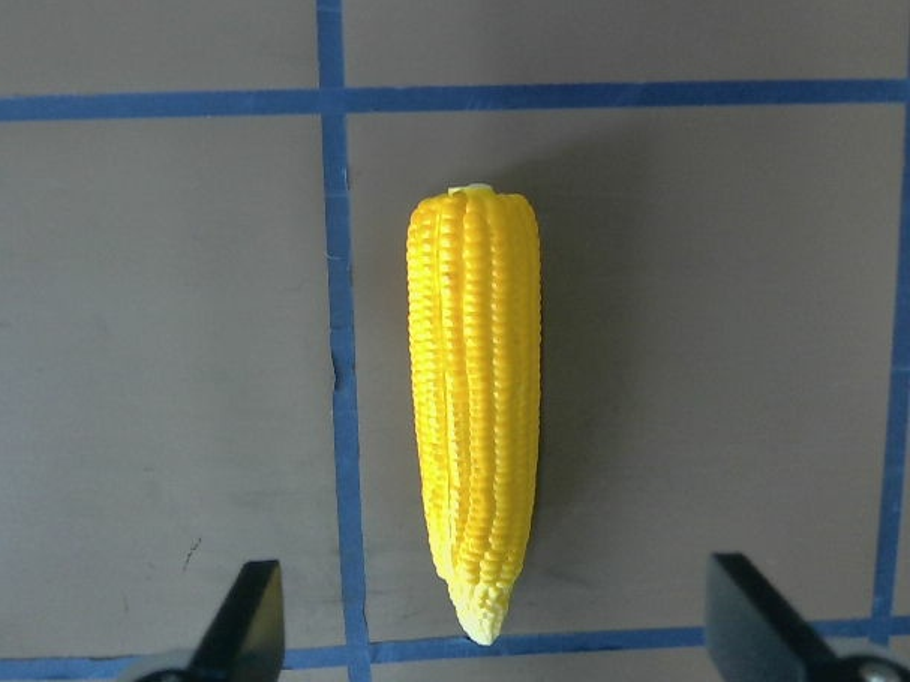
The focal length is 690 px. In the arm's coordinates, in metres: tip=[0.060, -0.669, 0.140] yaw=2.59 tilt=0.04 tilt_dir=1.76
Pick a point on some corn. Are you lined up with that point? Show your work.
Corn: at (475, 414)
Where the gripper would land: (460, 443)
Offset right in the image ≈ 0.006 m
Offset up in the image ≈ 0.012 m
Image right, in the arm's axes = (cos(yaw), sin(yaw)) = (cos(2.59), sin(2.59)) = (-0.852, 0.524)
Image up, in the arm's axes = (-sin(yaw), cos(yaw)) = (-0.524, -0.852)
Move = offset right × image right + offset up × image up = 0.006 × (-0.852, 0.524) + 0.012 × (-0.524, -0.852) = (-0.011, -0.007) m
Goal = tip + move = (0.060, -0.669) + (-0.011, -0.007) = (0.049, -0.676) m
Distance to move = √((-0.011)² + (-0.007)²) = 0.013 m
Lined up (within 0.02 m)? 0.013 < 0.02, so yes
